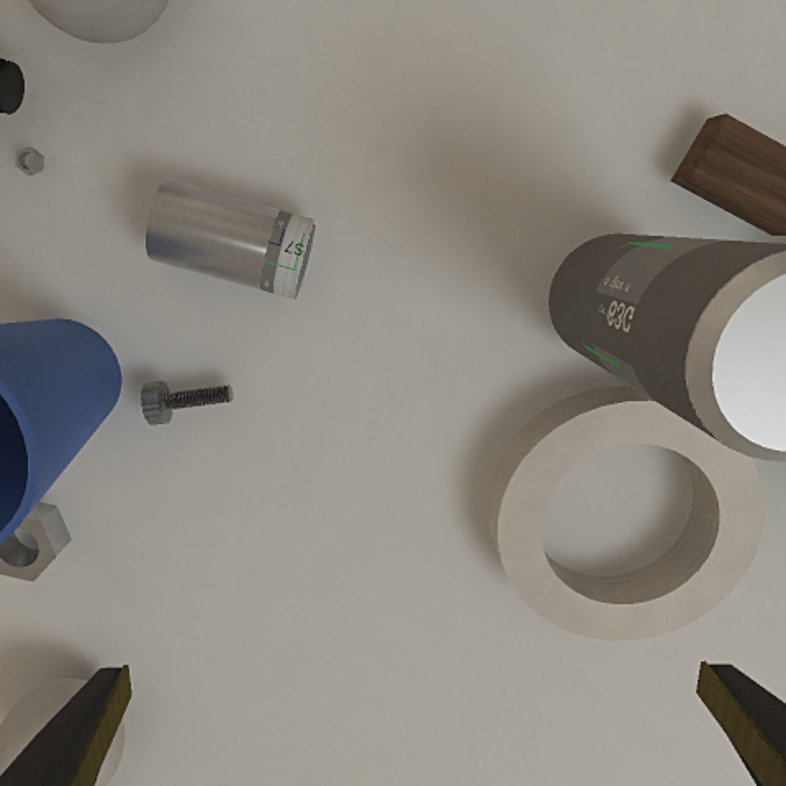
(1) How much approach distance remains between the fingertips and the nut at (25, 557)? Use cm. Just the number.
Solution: 19.7
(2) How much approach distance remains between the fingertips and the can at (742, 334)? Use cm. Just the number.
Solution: 6.7
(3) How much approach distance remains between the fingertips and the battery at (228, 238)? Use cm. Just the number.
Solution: 17.2
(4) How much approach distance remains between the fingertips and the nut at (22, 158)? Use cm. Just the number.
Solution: 20.5
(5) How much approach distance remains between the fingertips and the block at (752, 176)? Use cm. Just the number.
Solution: 18.3
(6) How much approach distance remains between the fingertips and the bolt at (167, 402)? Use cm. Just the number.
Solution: 19.2
